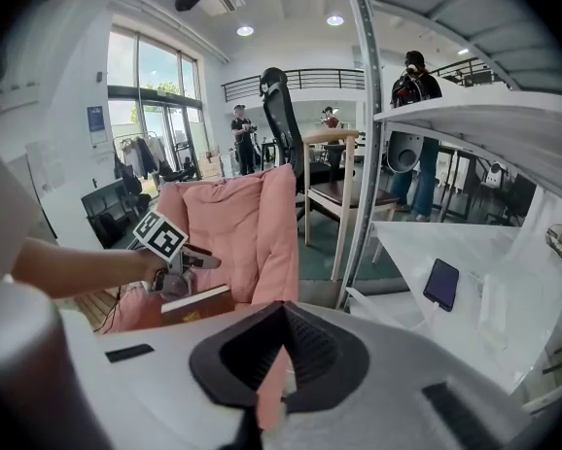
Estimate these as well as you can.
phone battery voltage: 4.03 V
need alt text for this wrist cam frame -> A fisheye view of a bright, high-ceilinged workspace with a pink cushioned seat, other chairs, white shelving and a few people.
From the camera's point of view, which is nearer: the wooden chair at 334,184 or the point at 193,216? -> The point at 193,216.
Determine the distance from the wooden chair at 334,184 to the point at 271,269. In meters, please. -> 0.667 m.
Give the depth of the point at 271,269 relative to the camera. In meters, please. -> 0.409 m.
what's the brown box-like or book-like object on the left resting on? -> It's resting on the pink cushioned seat.
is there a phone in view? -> Yes, on the right.
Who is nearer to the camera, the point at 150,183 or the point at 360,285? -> The point at 360,285.
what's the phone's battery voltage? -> 4.03 V
